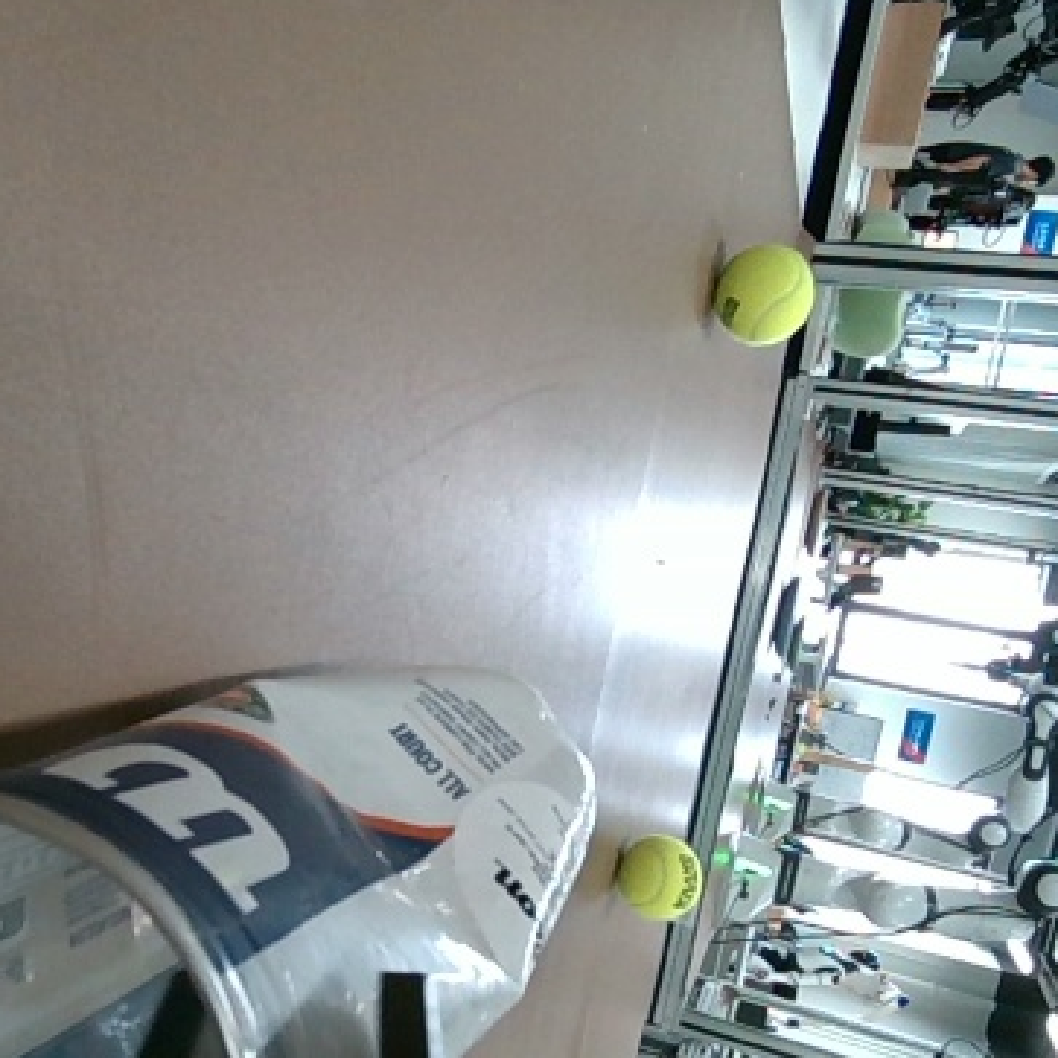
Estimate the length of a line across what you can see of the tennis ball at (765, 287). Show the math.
True span: about 6.6 cm
Edges: (765, 246), (765, 342)
Span in pixels = 342 - 246 = 96 px
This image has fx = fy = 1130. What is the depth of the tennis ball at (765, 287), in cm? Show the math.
Distance from the camera = focal length * true span / span in pixels = 1130 * 6.6 / 96 = 77.7 cm
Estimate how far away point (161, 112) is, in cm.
19.4
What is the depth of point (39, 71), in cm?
16.5
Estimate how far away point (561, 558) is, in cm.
53.8
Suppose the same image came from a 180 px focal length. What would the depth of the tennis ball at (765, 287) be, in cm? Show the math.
Distance from the camera = focal length * true span / span in pixels = 180 * 6.6 / 96 = 12.4 cm
